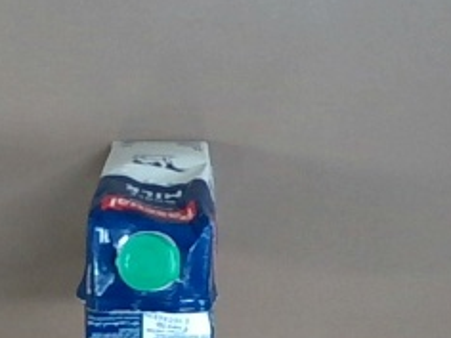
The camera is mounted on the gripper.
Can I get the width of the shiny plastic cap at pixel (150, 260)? Side to side, the width of the shiny plastic cap at pixel (150, 260) is about 35 millimetres.
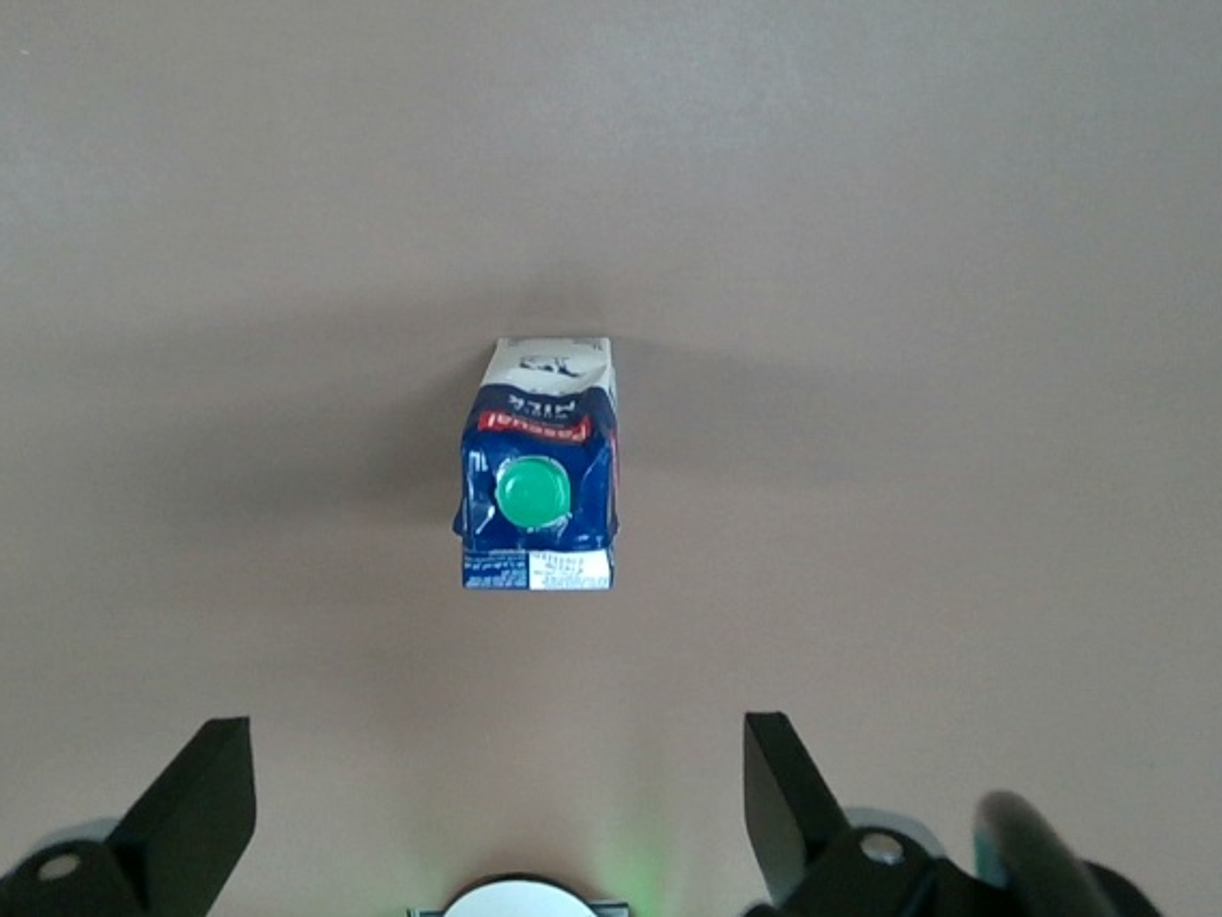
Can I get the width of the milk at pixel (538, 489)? Side to side, the width of the milk at pixel (538, 489) is about 71 millimetres.
